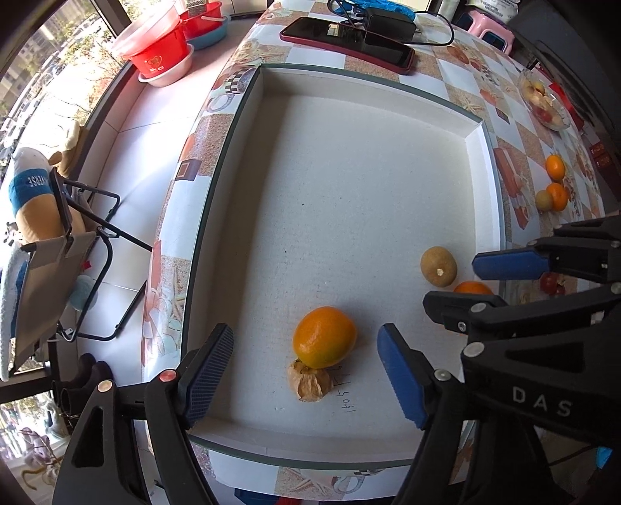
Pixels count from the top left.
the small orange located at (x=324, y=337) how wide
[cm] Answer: Maybe 3.6 centimeters.
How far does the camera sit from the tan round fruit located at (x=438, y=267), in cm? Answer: Estimated at 14.5 centimeters.
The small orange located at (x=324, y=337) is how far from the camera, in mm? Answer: Roughly 125 millimeters from the viewpoint.
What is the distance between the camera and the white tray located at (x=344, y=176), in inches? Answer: Depth: 6.6 inches.
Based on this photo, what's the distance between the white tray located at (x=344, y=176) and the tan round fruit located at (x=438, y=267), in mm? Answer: Best guess: 95 millimeters.
